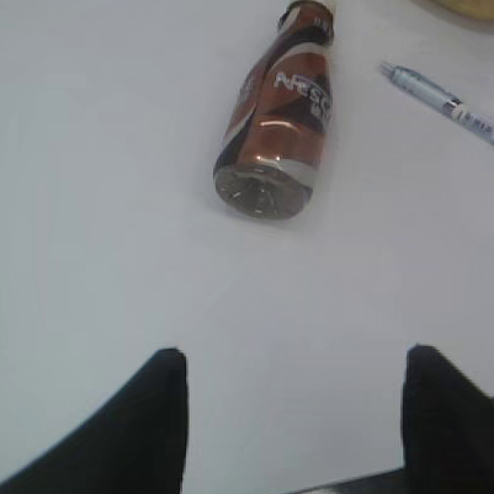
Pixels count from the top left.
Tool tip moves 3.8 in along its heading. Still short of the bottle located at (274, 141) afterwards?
Yes
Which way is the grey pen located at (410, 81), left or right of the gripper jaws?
Right
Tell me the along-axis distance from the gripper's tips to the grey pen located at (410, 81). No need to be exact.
About 0.32 m
